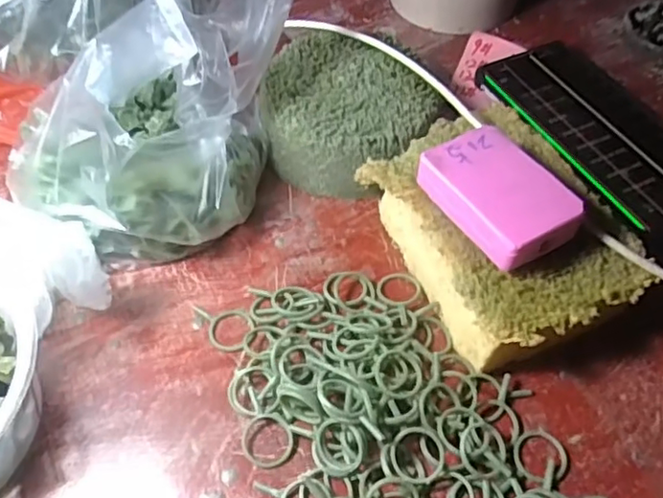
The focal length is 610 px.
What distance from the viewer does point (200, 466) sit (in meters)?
0.263

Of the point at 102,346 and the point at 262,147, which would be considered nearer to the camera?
the point at 102,346

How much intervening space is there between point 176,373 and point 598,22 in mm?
391

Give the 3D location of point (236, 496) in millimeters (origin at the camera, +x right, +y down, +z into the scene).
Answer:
(-40, 104, 255)

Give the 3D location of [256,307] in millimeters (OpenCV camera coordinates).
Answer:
(-38, 30, 306)

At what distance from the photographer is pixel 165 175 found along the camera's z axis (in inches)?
12.42

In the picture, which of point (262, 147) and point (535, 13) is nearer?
point (262, 147)

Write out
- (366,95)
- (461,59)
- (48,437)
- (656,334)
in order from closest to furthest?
(48,437)
(656,334)
(366,95)
(461,59)

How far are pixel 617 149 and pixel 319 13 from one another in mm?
239

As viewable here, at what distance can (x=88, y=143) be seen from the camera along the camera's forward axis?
272 mm

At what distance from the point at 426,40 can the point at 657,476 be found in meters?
0.316

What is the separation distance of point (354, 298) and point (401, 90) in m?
0.122

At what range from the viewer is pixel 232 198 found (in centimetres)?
32.7

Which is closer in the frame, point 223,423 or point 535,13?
point 223,423

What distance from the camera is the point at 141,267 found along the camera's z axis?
0.324 metres

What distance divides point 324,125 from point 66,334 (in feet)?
0.556

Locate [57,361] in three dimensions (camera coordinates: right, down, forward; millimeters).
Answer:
(-130, 54, 291)

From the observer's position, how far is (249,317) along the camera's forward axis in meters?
0.304

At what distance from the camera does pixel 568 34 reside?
44.6 centimetres

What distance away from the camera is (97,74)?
0.855ft

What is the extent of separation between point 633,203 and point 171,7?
26.0cm

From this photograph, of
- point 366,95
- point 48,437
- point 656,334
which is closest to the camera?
point 48,437

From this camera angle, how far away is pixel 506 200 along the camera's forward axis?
0.267 meters
